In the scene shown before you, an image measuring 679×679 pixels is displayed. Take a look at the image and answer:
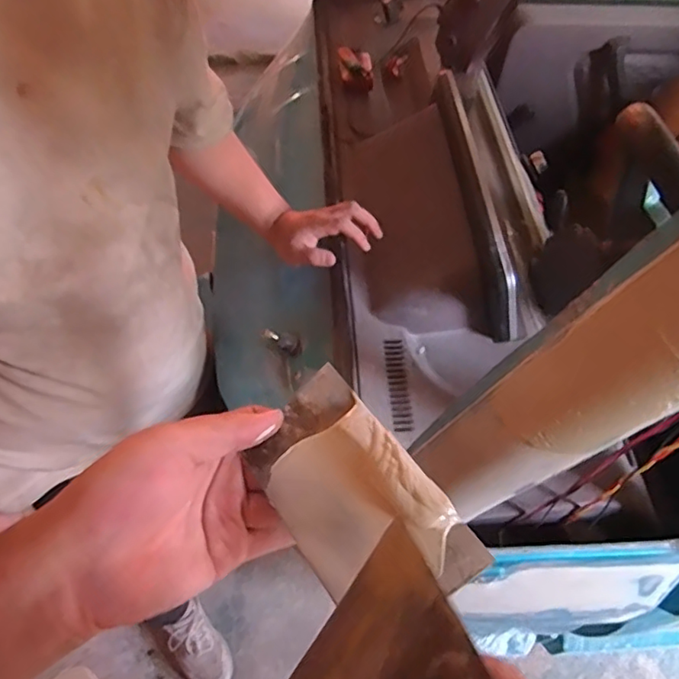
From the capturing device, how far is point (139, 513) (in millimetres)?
258

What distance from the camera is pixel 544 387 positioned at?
29.4 centimetres

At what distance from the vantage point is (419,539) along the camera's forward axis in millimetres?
278

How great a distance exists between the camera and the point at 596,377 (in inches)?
10.77

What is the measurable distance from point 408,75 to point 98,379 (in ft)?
2.935

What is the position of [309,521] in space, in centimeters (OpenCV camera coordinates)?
(-1.6, 9.4, 29.1)

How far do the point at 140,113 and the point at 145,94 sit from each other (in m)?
0.019

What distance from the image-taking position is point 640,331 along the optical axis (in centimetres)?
24.9

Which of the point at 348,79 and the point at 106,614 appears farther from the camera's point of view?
the point at 348,79

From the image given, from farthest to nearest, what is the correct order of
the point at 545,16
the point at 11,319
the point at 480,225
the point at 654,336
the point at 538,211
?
the point at 545,16 > the point at 538,211 > the point at 480,225 > the point at 11,319 > the point at 654,336

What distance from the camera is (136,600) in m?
0.262

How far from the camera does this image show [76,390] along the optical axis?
0.590m

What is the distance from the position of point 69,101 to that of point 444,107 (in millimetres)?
533

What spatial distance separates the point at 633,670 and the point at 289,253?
142.5 centimetres

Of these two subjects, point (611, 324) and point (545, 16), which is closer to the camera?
point (611, 324)

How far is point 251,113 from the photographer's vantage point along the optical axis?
1.273 m

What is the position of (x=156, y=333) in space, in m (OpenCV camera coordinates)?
(-0.211, -0.007, 0.646)

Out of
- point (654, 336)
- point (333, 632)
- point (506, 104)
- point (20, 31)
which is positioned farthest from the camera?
point (506, 104)

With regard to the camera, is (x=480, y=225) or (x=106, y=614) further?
(x=480, y=225)

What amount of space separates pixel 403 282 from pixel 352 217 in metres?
0.109

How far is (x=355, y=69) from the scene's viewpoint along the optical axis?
102.4cm

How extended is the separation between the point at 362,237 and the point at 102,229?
1.041ft

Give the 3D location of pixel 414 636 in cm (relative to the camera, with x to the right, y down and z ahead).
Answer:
(2.6, 10.4, 19.7)
